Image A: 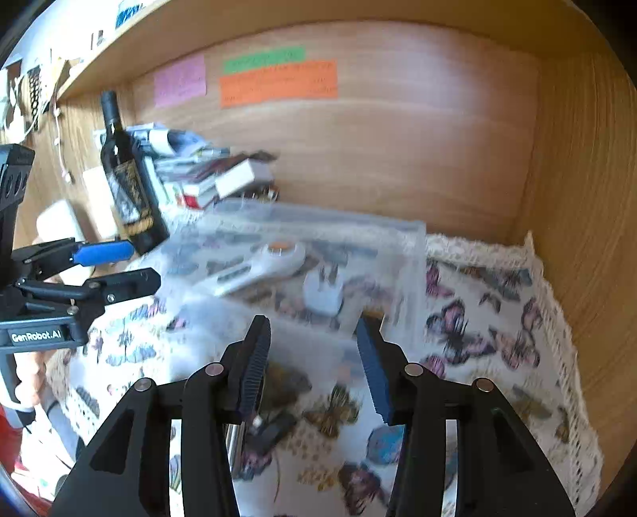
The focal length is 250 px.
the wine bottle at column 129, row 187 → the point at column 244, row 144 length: 21cm
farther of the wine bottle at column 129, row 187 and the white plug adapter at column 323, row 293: the wine bottle
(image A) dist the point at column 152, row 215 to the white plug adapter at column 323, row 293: 30cm
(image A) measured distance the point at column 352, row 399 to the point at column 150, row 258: 34cm
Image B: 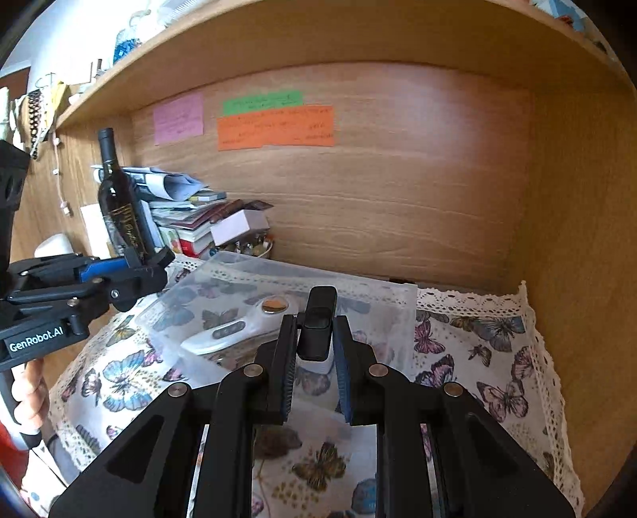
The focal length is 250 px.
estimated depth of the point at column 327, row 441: 17cm
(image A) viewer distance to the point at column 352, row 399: 17cm
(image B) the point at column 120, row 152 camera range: 38cm
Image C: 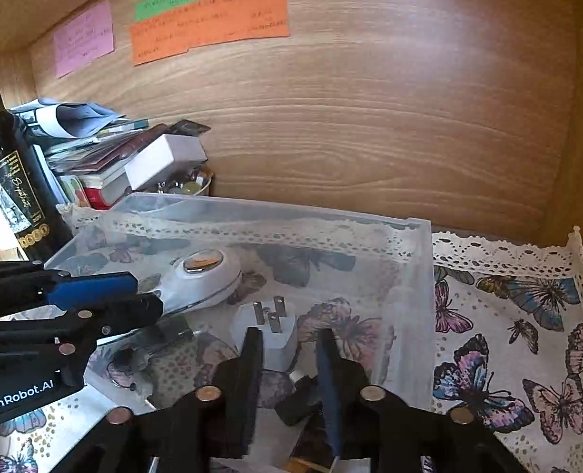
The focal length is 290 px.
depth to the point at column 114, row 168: 29cm
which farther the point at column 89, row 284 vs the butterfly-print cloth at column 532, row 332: the butterfly-print cloth at column 532, row 332
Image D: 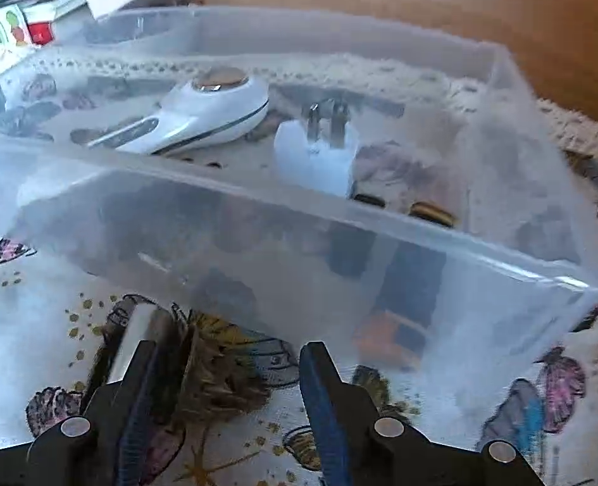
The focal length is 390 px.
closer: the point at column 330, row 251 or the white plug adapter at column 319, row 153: the point at column 330, row 251
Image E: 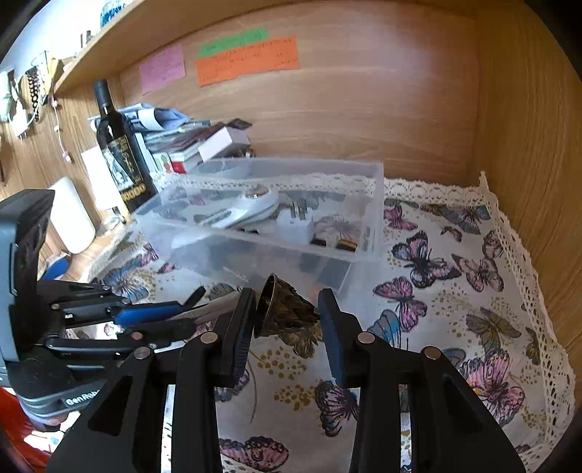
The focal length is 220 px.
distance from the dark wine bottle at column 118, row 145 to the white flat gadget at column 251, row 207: 27cm
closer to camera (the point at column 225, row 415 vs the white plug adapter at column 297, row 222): the point at column 225, row 415
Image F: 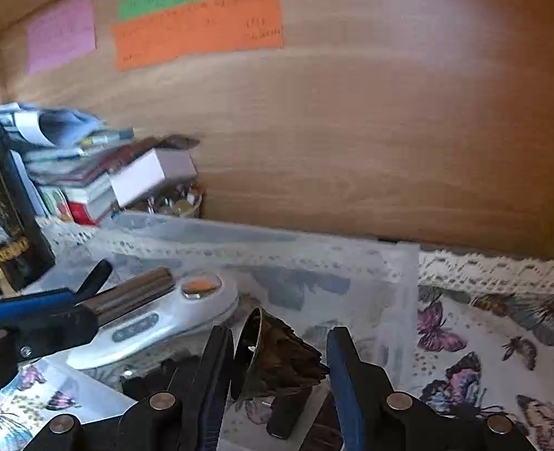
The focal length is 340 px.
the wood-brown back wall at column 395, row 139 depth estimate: 32cm
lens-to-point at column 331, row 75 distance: 30cm
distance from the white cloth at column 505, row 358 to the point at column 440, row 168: 20cm
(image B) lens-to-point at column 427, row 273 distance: 38cm
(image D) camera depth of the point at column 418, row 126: 24cm
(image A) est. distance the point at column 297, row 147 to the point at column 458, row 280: 31cm
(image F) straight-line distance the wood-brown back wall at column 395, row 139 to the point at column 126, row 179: 28cm
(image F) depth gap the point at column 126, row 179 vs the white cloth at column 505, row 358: 14cm
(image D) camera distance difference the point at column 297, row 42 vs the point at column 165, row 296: 11cm
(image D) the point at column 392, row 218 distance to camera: 8cm
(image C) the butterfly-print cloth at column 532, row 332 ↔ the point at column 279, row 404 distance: 20cm
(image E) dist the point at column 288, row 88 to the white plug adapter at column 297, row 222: 26cm
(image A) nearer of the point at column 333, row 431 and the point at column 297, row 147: the point at column 333, row 431
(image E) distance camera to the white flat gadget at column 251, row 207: 27cm
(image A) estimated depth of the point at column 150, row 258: 32cm
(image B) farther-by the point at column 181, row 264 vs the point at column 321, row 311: 25cm
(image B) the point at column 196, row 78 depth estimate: 25cm
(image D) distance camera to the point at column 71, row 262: 15cm
